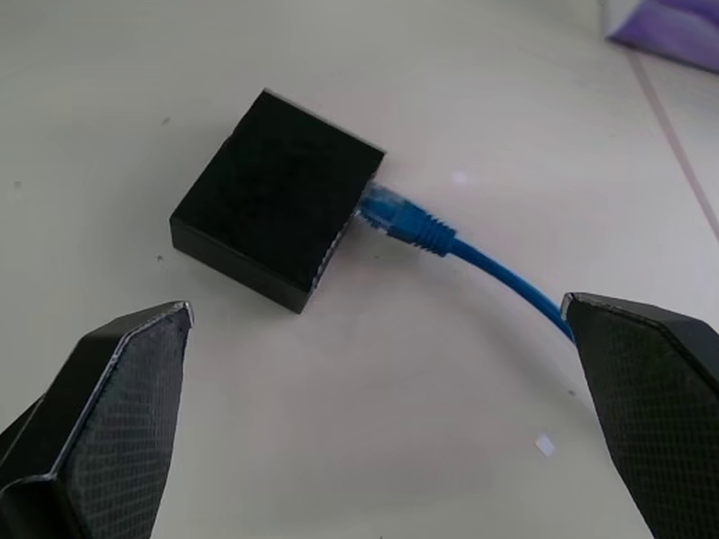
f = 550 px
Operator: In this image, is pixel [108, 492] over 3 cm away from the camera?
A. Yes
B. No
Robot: A
